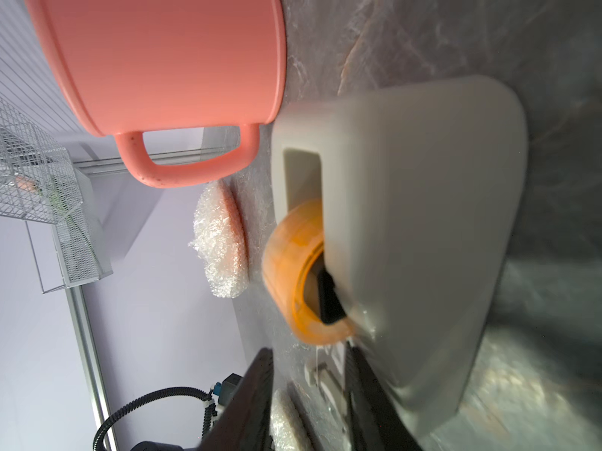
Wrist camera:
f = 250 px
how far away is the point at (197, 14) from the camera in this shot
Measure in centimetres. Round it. 13 cm
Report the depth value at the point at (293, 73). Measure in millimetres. 155 mm
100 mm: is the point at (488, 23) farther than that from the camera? no
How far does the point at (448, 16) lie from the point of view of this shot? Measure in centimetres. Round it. 7 cm
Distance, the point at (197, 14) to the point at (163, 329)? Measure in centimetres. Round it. 81 cm
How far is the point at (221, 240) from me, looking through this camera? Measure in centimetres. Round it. 37 cm
